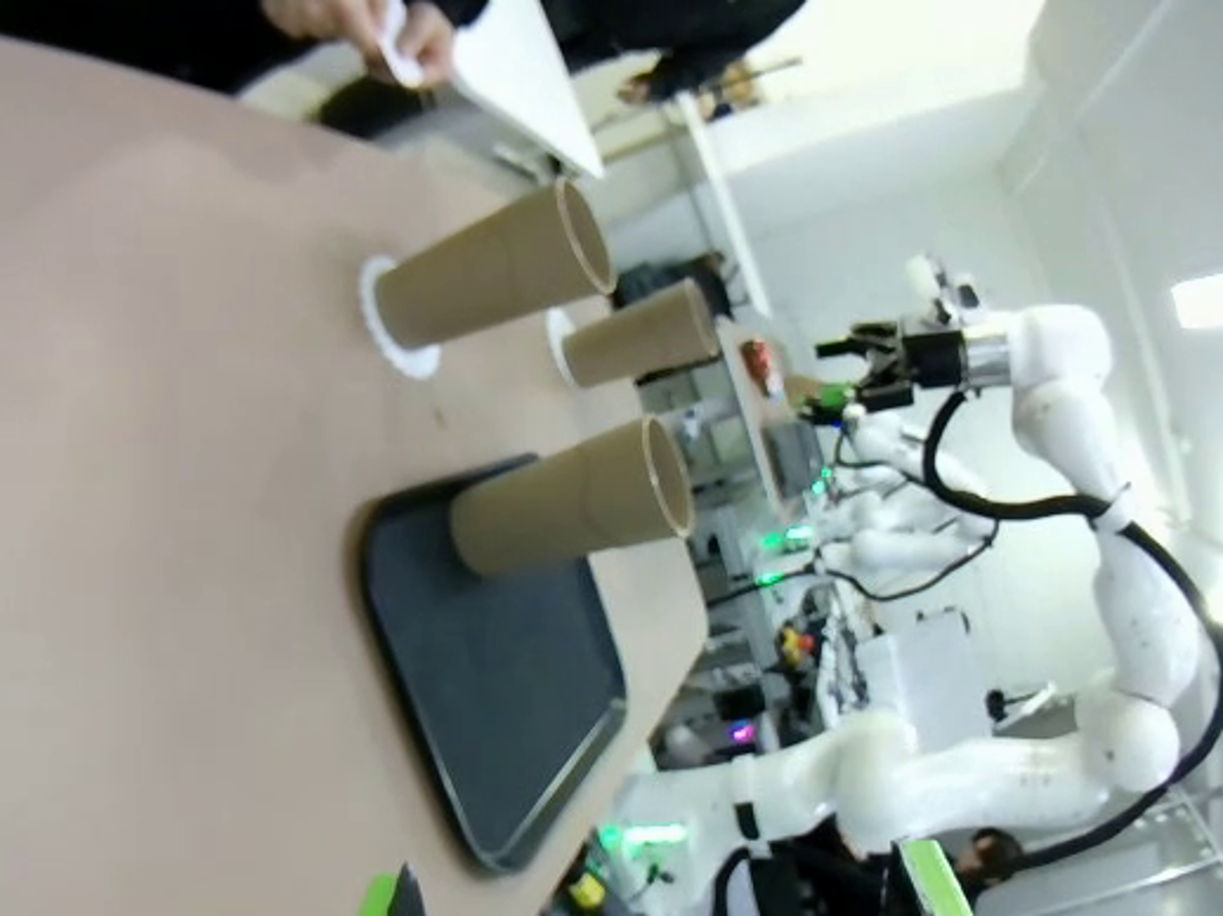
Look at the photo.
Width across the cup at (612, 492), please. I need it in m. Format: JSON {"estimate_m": 0.073}
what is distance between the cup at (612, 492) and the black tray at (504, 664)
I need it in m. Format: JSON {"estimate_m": 0.165}
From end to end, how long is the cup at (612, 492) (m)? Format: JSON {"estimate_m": 0.171}
